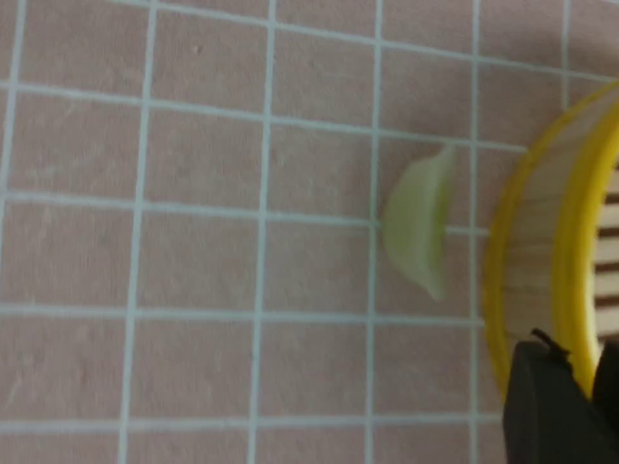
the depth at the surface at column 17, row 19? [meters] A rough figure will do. 0.24 m.
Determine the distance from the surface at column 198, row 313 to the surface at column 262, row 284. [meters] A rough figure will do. 0.03 m.
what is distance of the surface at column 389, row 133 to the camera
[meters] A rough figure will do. 0.26 m.
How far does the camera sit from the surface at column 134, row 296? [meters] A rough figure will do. 0.23 m.
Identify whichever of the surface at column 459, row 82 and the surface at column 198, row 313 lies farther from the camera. The surface at column 459, row 82.
